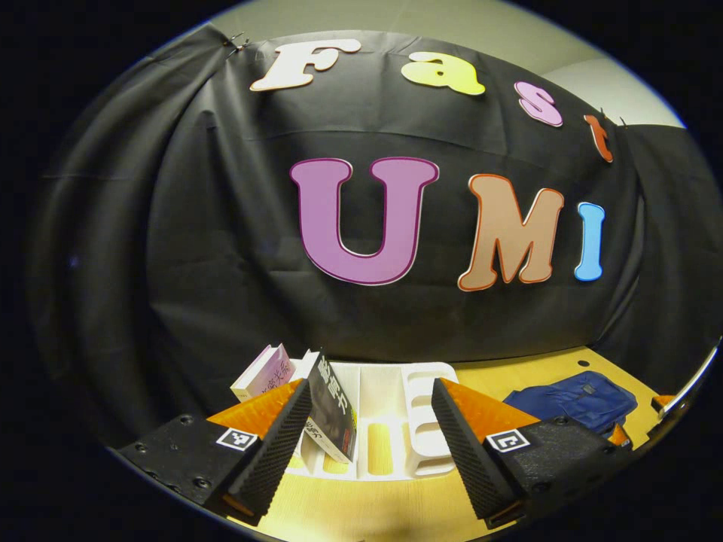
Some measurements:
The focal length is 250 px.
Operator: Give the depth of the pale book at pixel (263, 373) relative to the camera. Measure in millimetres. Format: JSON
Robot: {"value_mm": 328}
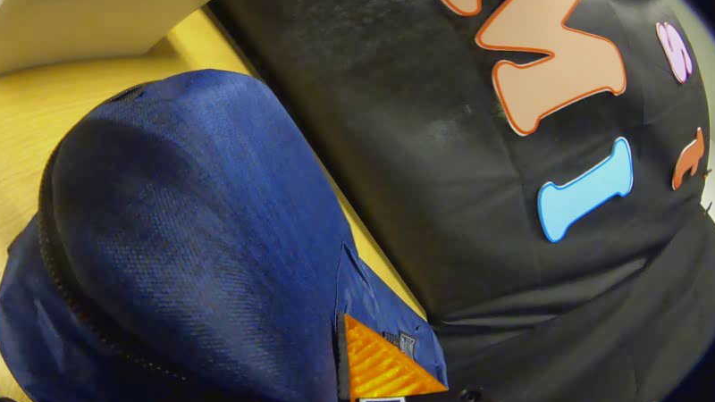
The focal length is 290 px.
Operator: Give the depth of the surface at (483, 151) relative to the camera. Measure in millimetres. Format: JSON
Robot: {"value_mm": 403}
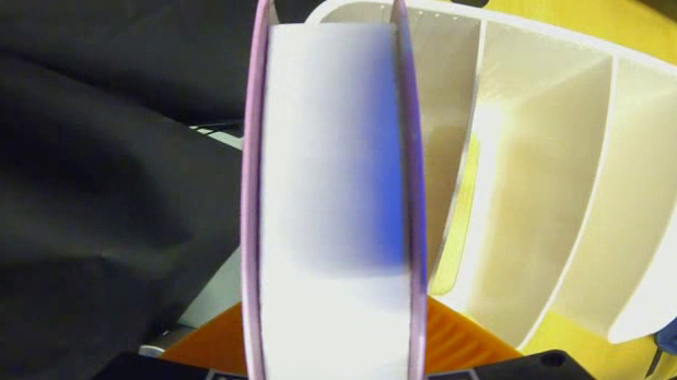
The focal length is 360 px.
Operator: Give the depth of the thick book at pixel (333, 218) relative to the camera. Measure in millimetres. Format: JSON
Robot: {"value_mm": 82}
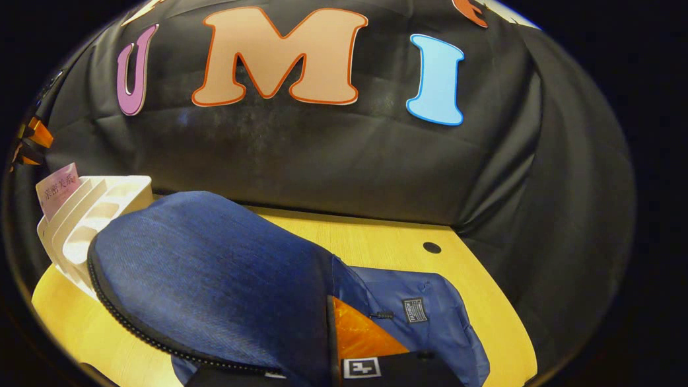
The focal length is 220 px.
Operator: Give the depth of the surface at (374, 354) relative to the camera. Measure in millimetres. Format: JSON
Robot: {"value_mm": 70}
